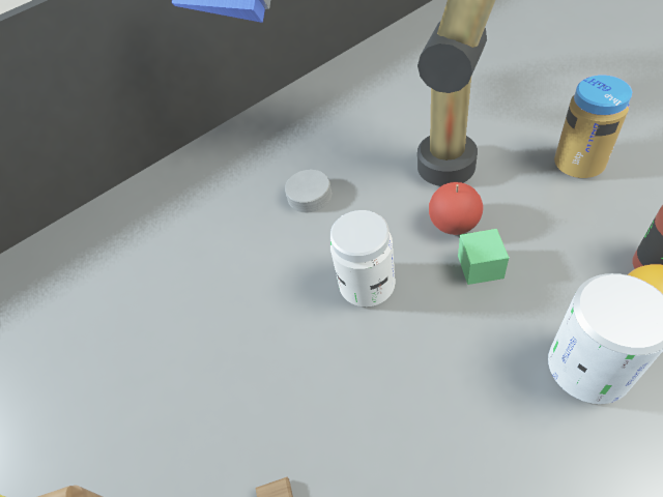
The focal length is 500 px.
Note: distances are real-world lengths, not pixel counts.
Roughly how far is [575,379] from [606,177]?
0.299 m

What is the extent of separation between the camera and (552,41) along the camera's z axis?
0.808 metres

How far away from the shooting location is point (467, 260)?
1.751 ft

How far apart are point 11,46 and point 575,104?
69.6 cm

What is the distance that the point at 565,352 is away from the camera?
0.437 meters

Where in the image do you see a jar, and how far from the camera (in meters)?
(363, 258), 0.484 meters

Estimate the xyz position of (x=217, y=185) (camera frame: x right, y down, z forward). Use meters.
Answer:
(-0.162, -0.089, 0.711)

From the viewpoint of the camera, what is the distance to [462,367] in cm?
50.0

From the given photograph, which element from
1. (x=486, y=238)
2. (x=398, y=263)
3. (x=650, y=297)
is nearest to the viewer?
(x=650, y=297)

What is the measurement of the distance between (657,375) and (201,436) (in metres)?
0.438

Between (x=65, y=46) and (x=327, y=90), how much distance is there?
0.379 m

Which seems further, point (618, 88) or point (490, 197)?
point (490, 197)

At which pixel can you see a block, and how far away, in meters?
[483,256], 0.528 meters

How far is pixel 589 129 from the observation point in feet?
1.851

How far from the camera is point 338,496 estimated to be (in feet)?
1.454

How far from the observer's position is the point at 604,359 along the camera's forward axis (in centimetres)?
39.6

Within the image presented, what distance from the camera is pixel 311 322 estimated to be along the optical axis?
554 millimetres

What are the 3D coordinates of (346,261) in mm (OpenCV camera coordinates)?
(15, 13, 497)

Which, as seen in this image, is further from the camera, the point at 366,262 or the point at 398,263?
the point at 398,263

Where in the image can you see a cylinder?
(308, 191)
